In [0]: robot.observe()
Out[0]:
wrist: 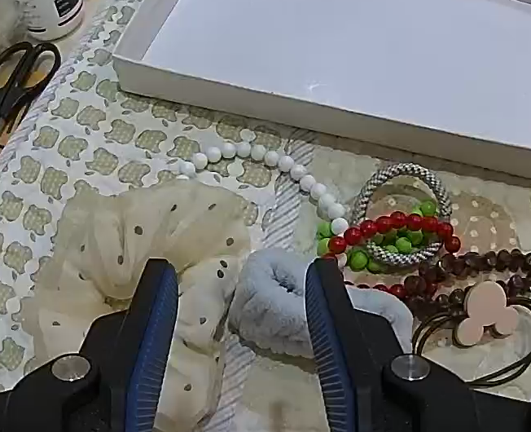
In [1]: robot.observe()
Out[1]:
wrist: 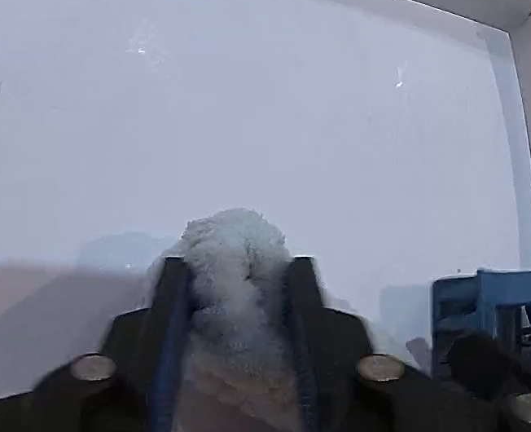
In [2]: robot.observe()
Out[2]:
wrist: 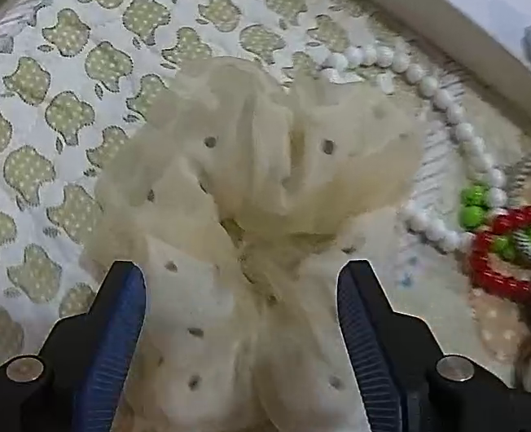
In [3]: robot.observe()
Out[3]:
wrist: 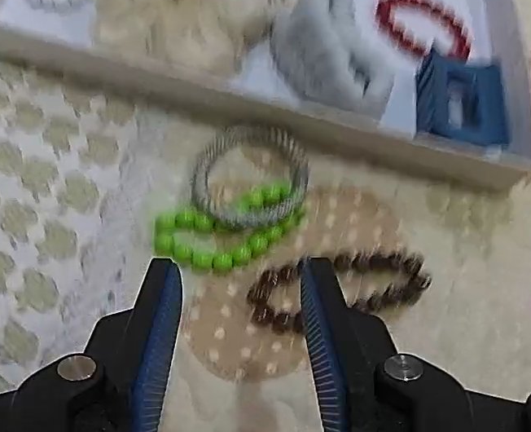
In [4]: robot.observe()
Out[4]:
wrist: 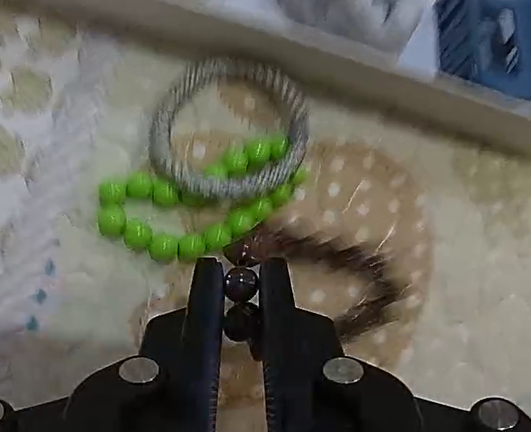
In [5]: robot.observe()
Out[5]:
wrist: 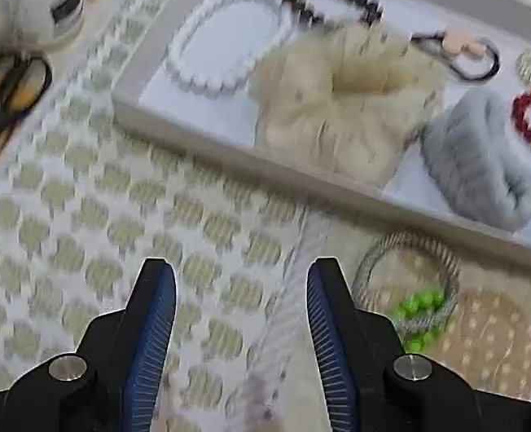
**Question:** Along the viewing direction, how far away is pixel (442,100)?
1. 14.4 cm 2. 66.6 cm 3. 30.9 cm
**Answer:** 3

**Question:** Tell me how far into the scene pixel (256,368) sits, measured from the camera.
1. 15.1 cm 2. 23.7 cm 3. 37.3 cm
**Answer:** 2

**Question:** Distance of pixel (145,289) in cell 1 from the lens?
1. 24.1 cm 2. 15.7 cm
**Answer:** 2

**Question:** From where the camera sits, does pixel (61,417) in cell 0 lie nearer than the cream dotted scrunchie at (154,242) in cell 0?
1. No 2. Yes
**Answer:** 2

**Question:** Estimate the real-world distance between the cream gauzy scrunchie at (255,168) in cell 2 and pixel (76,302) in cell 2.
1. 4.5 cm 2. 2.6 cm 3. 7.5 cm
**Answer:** 3

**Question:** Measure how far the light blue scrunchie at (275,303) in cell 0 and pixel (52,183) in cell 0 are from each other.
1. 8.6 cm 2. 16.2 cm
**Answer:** 2

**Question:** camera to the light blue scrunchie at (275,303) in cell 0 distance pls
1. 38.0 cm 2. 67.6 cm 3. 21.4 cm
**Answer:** 3

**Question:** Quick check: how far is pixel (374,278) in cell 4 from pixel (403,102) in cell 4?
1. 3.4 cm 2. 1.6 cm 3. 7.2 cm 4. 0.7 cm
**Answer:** 3

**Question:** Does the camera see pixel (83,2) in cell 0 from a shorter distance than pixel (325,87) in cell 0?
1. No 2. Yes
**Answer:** 1

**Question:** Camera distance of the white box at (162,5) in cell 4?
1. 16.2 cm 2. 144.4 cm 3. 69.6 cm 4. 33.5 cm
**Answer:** 1

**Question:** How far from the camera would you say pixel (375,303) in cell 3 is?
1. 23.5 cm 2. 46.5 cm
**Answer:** 1

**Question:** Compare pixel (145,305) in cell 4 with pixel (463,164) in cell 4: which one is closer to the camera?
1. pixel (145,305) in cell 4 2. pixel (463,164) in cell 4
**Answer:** 1

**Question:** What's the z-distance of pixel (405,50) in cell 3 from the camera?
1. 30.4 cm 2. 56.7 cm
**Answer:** 1

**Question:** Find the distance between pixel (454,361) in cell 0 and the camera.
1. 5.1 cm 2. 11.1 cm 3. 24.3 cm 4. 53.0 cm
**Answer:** 3

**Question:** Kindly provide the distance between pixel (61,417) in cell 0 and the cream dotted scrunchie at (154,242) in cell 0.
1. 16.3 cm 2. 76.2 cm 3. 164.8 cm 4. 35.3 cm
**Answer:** 1

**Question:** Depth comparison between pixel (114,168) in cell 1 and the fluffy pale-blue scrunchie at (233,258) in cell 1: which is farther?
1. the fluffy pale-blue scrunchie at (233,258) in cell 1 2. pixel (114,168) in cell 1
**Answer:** 2

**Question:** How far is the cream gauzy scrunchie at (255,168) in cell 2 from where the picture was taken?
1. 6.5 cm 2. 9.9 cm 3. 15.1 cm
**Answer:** 3

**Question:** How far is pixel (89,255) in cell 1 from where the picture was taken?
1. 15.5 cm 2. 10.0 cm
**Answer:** 1

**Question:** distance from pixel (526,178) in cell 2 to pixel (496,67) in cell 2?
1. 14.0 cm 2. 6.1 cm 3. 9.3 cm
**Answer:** 2

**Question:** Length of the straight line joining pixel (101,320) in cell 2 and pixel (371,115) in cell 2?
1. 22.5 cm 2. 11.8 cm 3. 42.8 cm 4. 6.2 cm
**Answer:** 2

